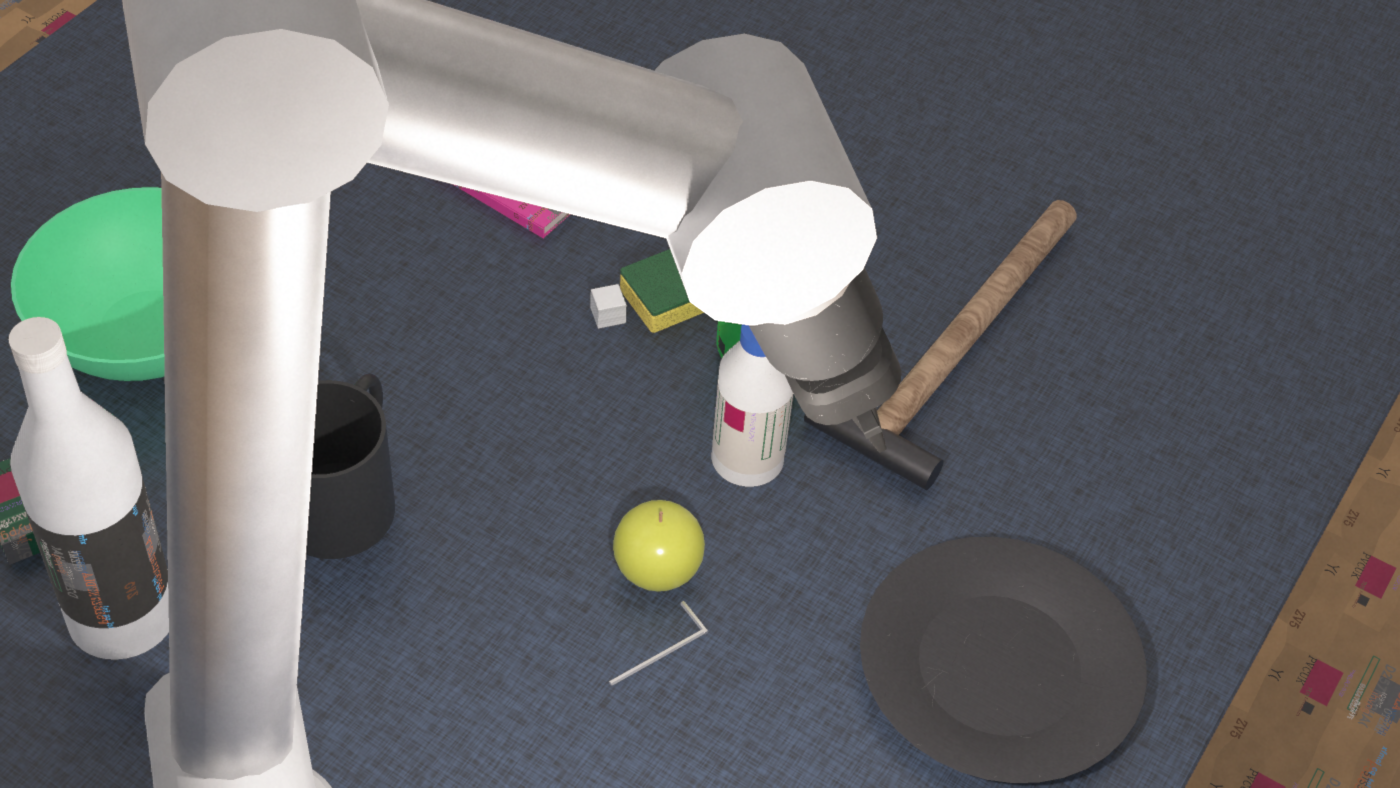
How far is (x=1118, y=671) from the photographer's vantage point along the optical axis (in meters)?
1.416

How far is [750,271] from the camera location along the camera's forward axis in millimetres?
912

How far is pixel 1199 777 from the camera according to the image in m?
2.356

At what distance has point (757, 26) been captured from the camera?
6.096 ft

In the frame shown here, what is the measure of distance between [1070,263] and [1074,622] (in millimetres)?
367

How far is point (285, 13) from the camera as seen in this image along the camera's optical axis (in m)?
0.740

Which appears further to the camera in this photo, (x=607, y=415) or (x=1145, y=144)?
(x=1145, y=144)

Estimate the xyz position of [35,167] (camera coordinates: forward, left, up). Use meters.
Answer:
(1.695, 0.564, 0.192)

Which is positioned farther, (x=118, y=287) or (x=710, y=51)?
(x=118, y=287)

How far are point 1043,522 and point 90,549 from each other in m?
0.690

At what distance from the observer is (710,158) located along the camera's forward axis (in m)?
0.884

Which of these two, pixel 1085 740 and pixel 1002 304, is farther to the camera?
pixel 1002 304

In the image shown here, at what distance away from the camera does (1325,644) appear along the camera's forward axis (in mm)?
2484

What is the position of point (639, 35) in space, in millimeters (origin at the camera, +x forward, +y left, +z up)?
(1842, 56, 331)

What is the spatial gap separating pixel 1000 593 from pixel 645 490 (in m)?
0.276

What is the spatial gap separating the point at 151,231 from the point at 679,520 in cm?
51.7

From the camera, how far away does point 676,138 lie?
2.861 feet
